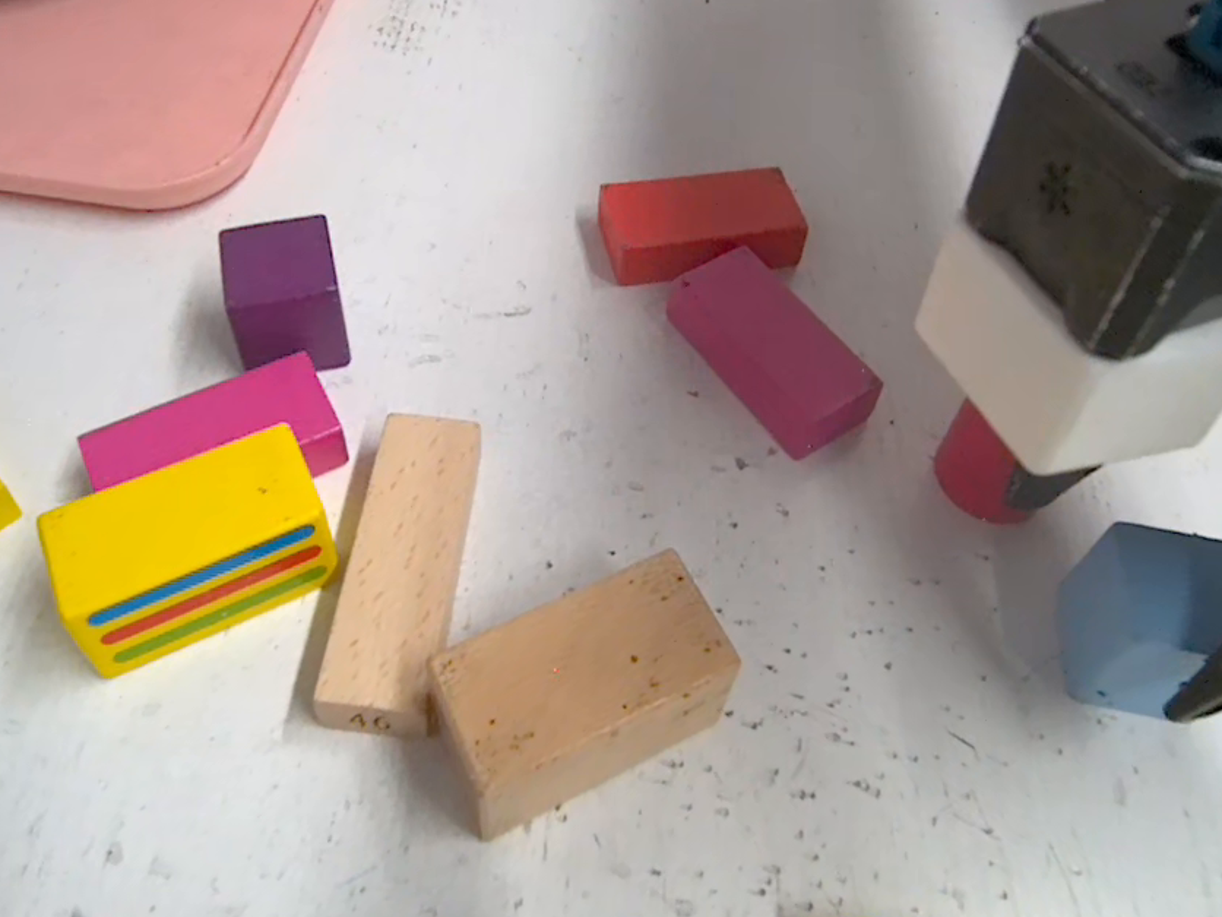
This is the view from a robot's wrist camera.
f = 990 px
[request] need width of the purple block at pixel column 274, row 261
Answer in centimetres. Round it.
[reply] 3
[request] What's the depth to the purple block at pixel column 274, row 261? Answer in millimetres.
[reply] 265
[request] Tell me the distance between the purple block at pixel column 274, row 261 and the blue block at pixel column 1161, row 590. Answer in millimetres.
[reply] 226
